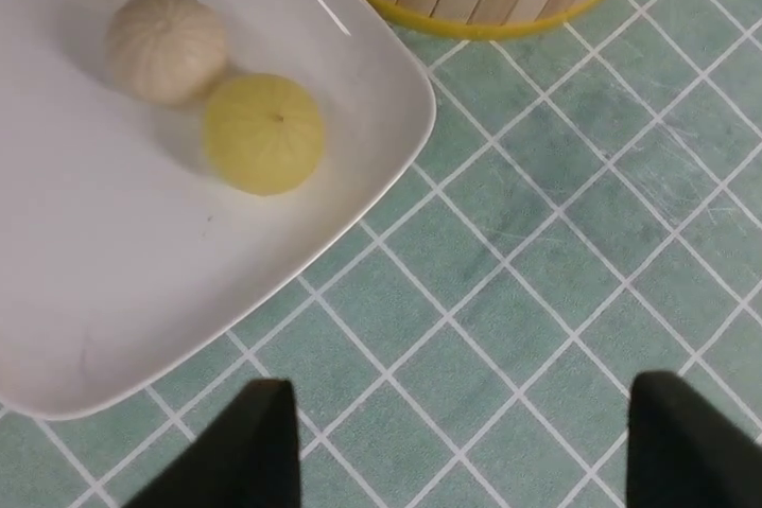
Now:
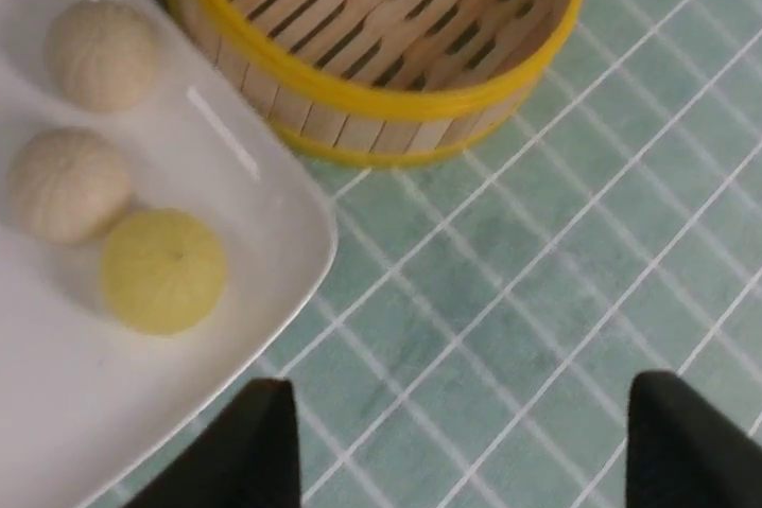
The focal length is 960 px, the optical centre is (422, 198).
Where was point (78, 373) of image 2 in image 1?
[181, 233]
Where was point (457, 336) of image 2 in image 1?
[560, 207]
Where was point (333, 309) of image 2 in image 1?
[433, 177]
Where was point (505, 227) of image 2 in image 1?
[609, 100]
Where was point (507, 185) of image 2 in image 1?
[610, 58]
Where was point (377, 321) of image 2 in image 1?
[477, 190]
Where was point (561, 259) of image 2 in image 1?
[668, 133]
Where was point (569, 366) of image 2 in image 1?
[676, 239]
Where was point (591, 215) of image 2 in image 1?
[700, 90]
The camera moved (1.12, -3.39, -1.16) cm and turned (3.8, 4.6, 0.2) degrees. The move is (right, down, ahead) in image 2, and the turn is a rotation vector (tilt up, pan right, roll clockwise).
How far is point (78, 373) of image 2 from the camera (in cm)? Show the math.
In image 1: (181, 233)
Lens distortion: small
Corrected for the turn = (181, 233) rotated by (-3.8, -4.6, -0.2) degrees = (96, 300)
Disparity in y = 300 − 373 = -73 px
Pixels from centre = 300 − 198 = 102 px
Depth = (focal length × move down − pixels from centre × move ahead) / disparity = (960 × (-3.39) − 102 × (-1.16)) / (-73) = (-3254.4 − (-118.32)) / (-73) = -3136.08 / (-73) = 43.0 cm
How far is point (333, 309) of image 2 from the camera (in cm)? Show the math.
In image 1: (433, 177)
Lens distortion: small
Corrected for the turn = (433, 177) rotated by (-3.8, -4.6, -0.2) degrees = (356, 241)
Disparity in y = 241 − 309 = -68 px
Pixels from centre = 241 − 198 = 43 px
Depth = (focal length × move down − pixels from centre × move ahead) / disparity = (960 × (-3.39) − 43 × (-1.16)) / (-68) = (-3254.4 − (-49.88)) / (-68) = -3204.52 / (-68) = 47.1 cm
